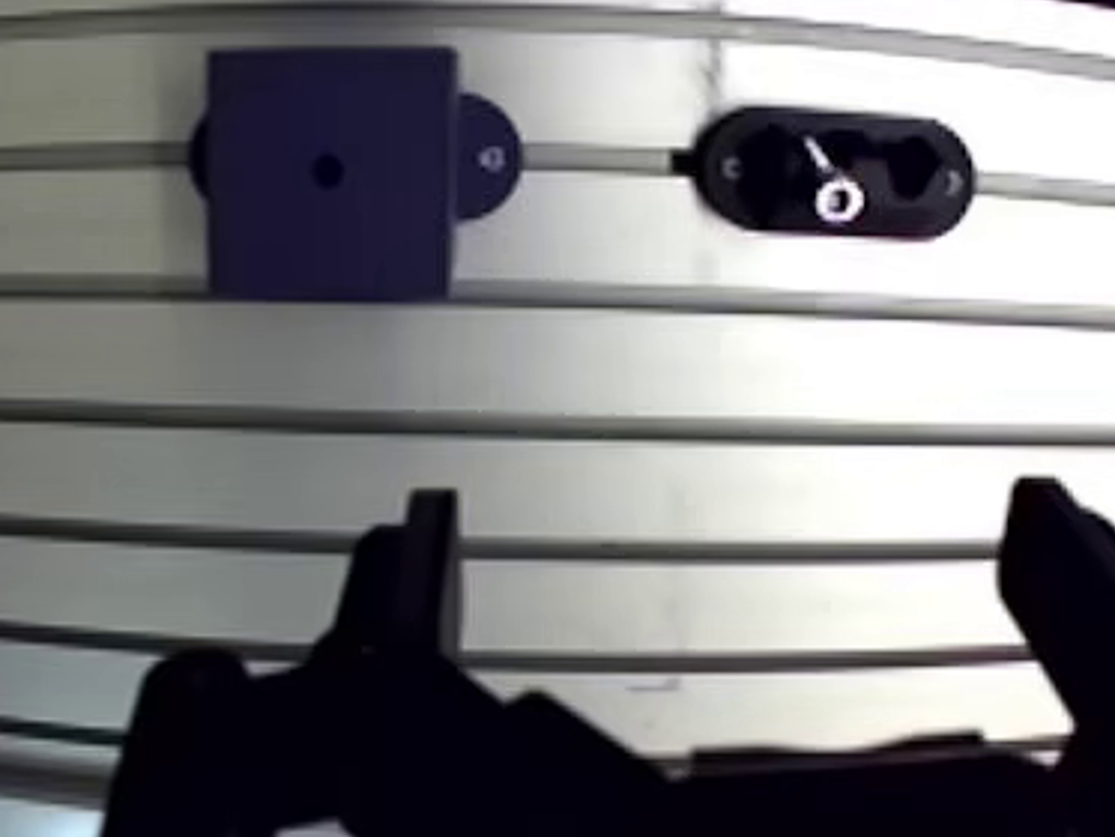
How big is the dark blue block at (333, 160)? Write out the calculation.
True size ~ 7.6 cm
Edges: (333, 49), (333, 300)
Size in pixels = 300 - 49 = 251 px
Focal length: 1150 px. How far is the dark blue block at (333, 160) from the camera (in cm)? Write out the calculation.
Distance from the camera = focal length * true size / size in pixels = 1150 * 7.6 / 251 = 34.8 cm
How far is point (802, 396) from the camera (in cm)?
42.8
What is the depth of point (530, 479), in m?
0.436
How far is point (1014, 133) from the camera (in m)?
0.402
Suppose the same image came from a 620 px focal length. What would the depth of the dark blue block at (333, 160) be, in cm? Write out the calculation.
Distance from the camera = focal length * true size / size in pixels = 620 * 7.6 / 251 = 18.8 cm
